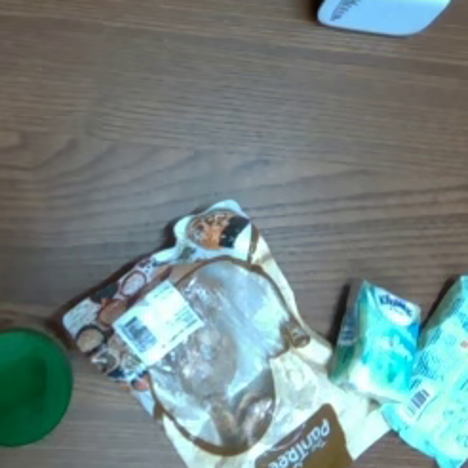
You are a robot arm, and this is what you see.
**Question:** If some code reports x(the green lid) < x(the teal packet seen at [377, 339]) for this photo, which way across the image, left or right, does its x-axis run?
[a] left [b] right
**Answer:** b

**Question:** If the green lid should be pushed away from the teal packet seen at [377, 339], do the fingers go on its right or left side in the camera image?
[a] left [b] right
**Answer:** b

